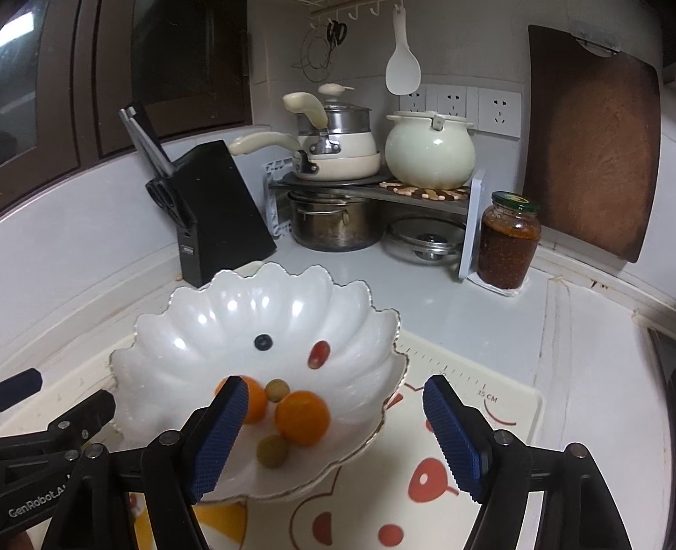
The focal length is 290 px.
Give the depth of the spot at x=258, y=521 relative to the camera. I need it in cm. 15.4cm.
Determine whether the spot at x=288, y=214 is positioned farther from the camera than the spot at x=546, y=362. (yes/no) Yes.
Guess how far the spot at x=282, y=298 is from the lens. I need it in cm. 34.7cm.
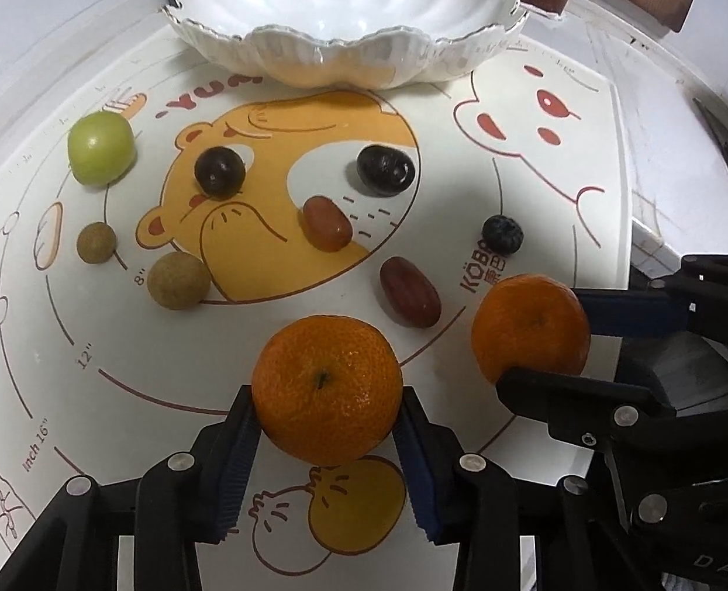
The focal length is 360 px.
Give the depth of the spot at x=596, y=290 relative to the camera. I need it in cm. 12.1cm.
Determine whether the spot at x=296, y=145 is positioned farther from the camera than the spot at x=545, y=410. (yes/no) Yes.
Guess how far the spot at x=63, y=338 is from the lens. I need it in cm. 13.9cm.
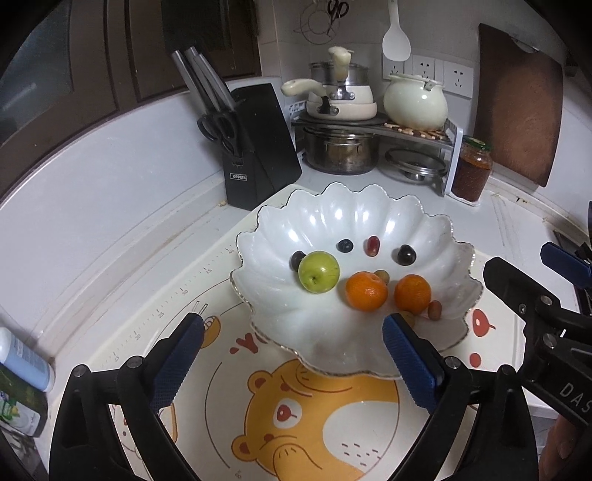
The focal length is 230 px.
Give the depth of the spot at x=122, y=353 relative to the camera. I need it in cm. 22.4cm.
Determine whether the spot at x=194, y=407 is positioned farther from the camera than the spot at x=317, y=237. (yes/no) No.
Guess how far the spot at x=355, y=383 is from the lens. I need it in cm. 19.6cm.
